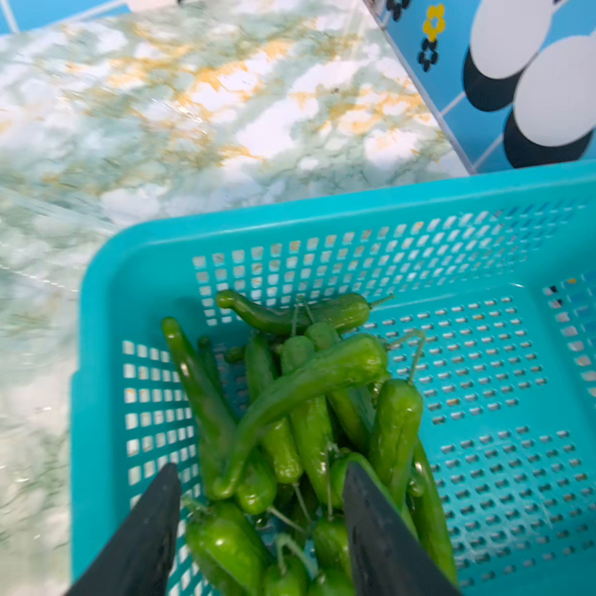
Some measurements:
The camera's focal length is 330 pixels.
The teal basket seen at 325,226: still ahead of the fingertips after they advance 81 mm in the direction they face? Yes
Up or down, going by the wrist camera, to point the end effector at the teal basket seen at 325,226? up
How far should the hand move laterally to line up with the teal basket seen at 325,226? In mm, please. Roughly is fine. Number only. Count right as positive. 37
